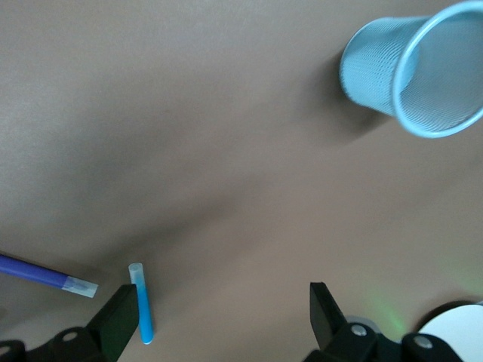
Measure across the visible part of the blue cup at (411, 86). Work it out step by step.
Actual span ≈ 8.5 cm
Edge pixels: (411, 17), (411, 132)
Span in the image = 132 - 17 = 115 px
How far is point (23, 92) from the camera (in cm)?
24.9
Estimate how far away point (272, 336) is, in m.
0.452
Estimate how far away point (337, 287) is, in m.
0.424
